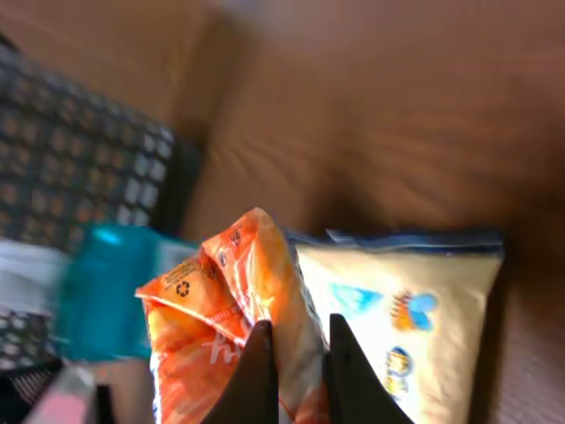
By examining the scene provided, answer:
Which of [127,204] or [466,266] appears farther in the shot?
[127,204]

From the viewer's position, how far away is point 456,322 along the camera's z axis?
14.3cm

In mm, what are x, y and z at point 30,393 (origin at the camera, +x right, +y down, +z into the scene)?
(-249, 180, 381)

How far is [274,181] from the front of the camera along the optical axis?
0.333 metres

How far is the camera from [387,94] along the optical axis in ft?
0.789

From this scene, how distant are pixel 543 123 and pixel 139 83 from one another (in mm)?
837

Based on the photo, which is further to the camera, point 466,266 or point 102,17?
point 102,17

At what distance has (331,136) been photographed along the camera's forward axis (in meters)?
0.282

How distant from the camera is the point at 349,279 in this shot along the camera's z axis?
0.176 metres

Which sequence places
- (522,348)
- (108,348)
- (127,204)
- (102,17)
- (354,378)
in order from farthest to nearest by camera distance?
(102,17) → (127,204) → (108,348) → (522,348) → (354,378)

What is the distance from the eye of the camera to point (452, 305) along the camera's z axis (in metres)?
0.145

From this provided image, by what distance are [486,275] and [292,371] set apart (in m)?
0.101

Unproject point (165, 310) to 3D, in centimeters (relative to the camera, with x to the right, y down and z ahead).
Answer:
(-3.6, 3.1, 12.0)

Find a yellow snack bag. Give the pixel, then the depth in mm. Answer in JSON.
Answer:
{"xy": [413, 318], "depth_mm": 150}

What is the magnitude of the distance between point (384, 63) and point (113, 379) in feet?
1.908

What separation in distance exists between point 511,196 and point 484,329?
0.056m

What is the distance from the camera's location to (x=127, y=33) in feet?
2.616

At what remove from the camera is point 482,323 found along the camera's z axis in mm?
146
